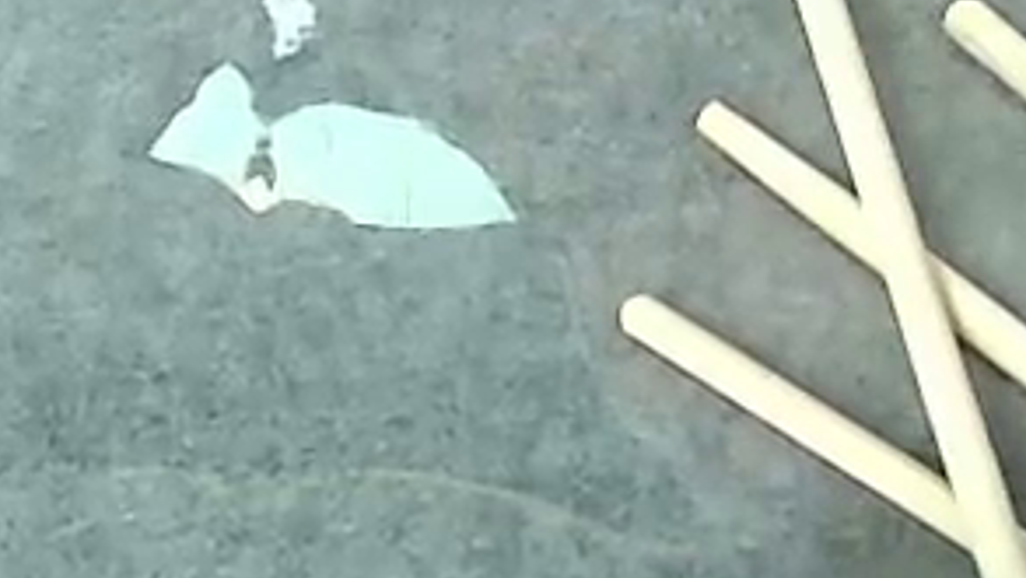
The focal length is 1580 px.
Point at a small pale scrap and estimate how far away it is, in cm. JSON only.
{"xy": [376, 169], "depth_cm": 19.5}
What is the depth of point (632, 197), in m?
0.19
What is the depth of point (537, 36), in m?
0.19
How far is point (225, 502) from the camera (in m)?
0.19
